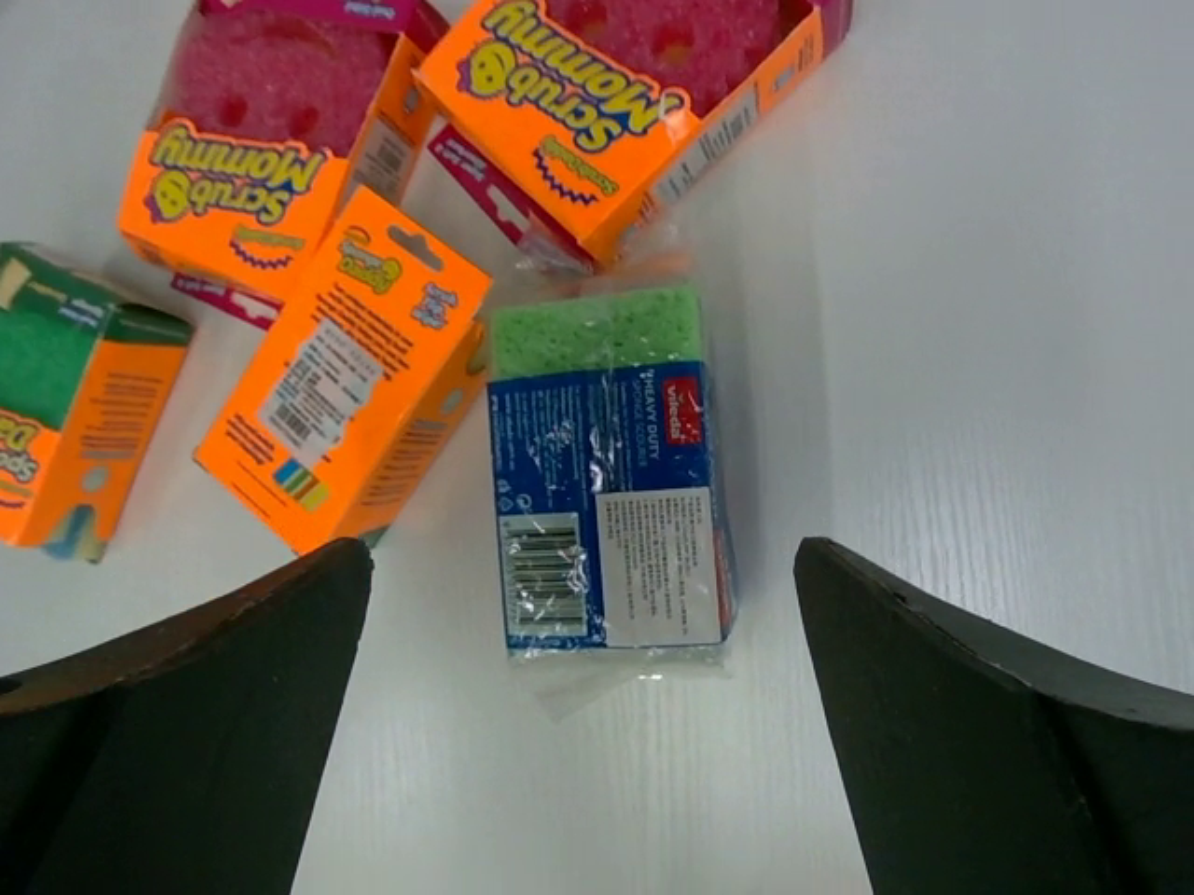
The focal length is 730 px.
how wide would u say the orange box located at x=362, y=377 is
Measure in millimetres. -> ~80 mm.
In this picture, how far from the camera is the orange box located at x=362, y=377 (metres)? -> ~0.277 m.
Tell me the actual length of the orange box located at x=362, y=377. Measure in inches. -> ~5.0 in.
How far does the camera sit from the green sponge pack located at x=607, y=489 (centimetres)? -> ~23.6 cm.
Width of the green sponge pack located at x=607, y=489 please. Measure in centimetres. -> ~7.3 cm.
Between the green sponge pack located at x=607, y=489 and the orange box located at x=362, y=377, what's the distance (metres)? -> ~0.109 m.
